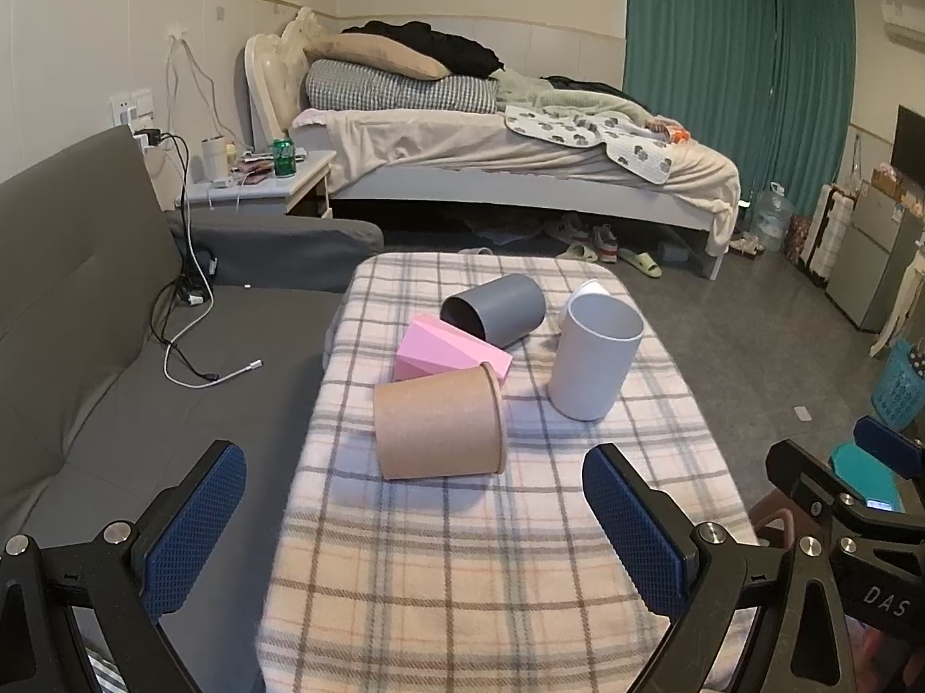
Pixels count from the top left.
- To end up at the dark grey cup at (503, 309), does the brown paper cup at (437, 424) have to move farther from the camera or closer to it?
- farther
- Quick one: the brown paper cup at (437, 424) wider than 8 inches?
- no
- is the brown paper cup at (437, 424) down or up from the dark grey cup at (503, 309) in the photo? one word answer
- down
